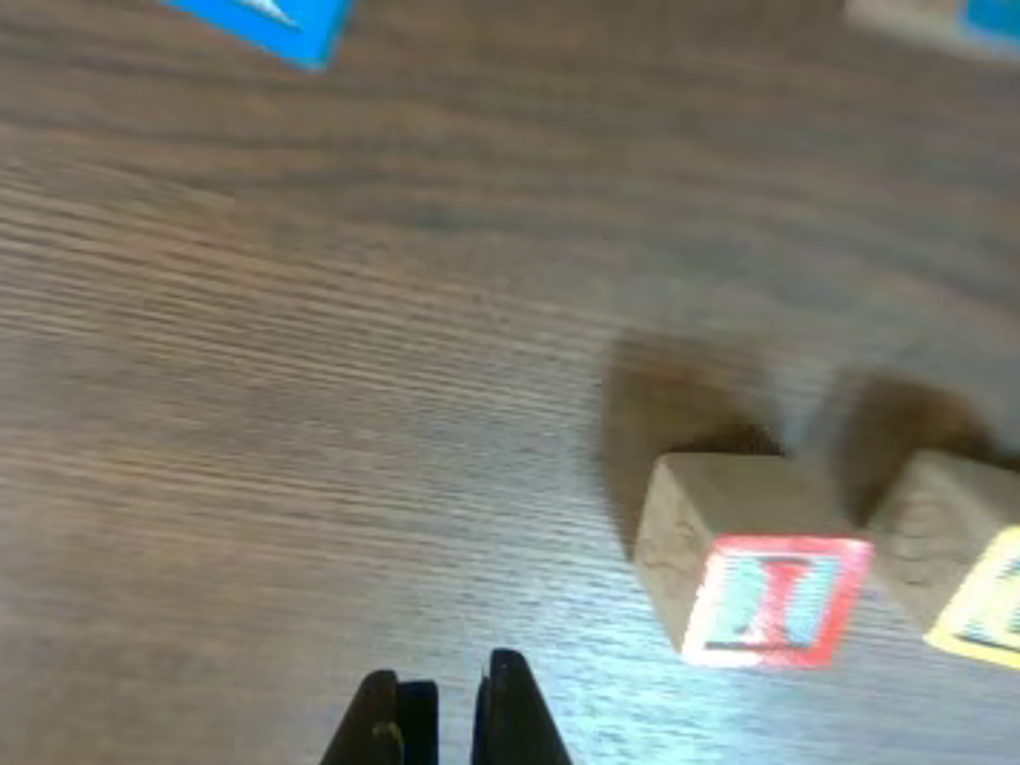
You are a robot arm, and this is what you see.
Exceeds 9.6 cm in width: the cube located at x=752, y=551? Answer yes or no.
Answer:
no
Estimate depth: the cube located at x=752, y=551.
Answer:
It's roughly 16.5 cm from the lens.
